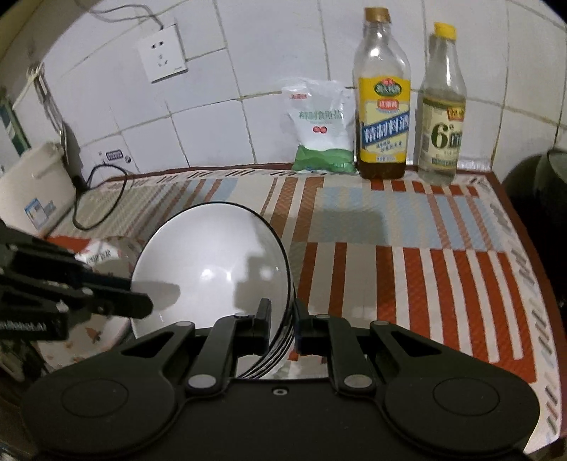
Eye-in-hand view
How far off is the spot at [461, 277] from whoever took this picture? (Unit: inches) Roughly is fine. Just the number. 9
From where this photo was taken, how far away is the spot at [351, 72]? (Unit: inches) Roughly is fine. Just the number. 13
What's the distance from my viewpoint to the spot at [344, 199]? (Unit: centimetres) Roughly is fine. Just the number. 36
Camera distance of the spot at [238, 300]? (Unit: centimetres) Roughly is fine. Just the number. 18
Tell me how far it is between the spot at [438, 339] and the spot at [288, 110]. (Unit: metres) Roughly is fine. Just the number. 0.38
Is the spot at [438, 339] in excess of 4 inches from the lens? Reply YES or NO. YES.
